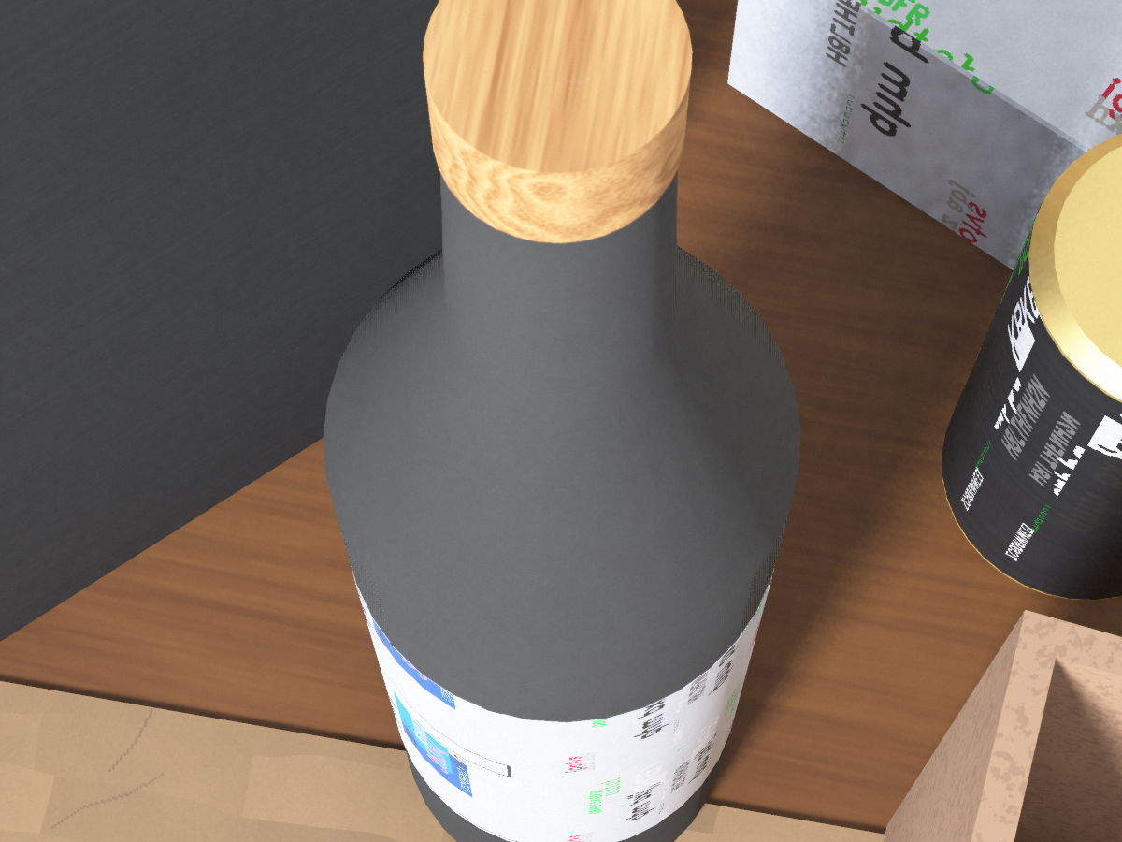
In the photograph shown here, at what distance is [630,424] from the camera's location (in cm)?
30.8

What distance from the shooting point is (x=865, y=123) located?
0.56 m

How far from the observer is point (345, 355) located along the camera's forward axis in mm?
358

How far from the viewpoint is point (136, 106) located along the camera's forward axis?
0.39m

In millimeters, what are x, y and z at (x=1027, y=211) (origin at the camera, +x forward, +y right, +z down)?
(546, 114, -51)

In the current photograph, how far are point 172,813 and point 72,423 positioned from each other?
106mm

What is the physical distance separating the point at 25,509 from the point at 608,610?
7.74 inches

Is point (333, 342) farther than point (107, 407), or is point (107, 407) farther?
point (333, 342)

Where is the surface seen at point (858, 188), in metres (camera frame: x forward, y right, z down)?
(0.582, 0.078, -0.061)

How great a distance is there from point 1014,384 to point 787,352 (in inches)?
4.12

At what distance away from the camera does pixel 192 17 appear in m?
0.37

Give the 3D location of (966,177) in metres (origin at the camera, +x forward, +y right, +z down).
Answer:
(0.551, 0.100, -0.060)

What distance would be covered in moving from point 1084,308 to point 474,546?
163mm

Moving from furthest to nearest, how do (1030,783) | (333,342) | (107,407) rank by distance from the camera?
(333,342), (107,407), (1030,783)

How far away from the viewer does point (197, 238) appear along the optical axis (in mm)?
435

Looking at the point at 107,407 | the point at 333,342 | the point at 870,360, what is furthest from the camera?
the point at 870,360

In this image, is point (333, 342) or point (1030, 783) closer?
point (1030, 783)

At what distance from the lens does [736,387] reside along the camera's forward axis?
12.92 inches

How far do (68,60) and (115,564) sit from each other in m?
0.20

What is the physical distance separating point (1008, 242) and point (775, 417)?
23.7 cm

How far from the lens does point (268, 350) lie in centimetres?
49.6

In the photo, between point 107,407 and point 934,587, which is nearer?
point 107,407

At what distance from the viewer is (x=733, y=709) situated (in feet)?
1.49
